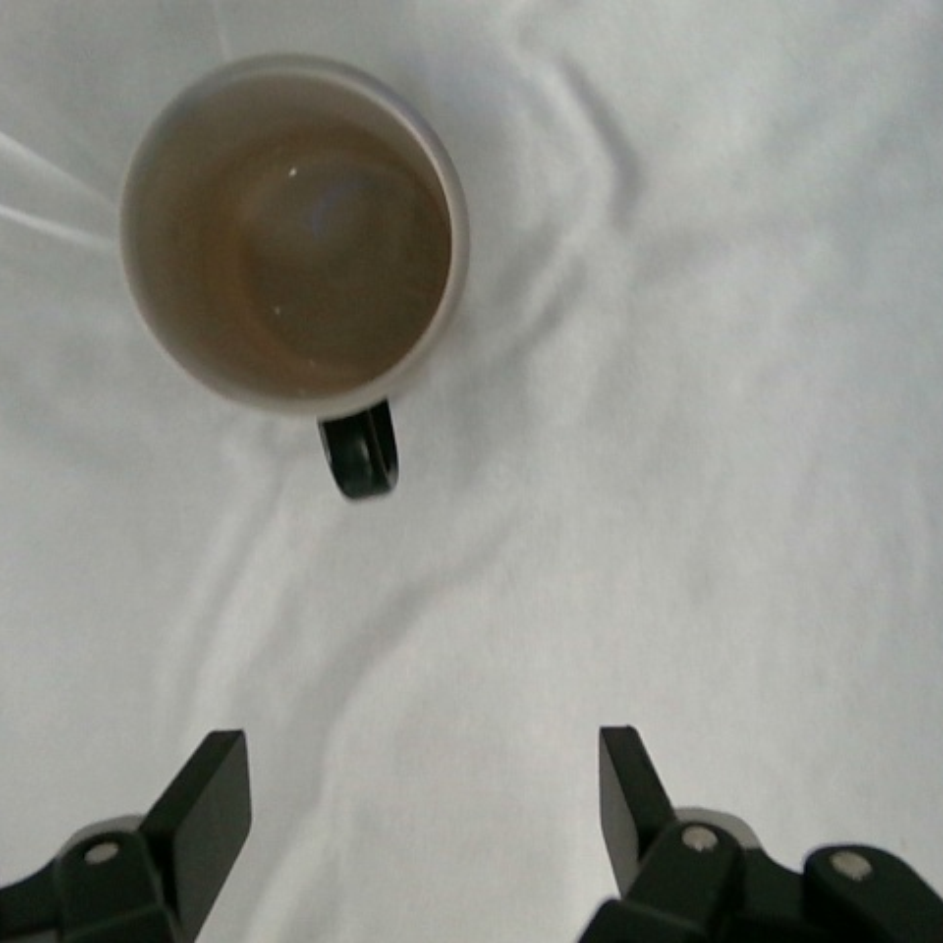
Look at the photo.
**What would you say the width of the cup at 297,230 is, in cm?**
About 10 centimeters.

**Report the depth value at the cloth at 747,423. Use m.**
About 0.30 meters.

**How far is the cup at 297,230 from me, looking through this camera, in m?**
About 0.28 meters.

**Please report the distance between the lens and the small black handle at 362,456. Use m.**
About 0.25 meters.

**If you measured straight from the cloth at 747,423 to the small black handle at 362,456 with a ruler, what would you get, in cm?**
About 15 centimeters.

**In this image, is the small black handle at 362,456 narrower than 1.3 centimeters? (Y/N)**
N.

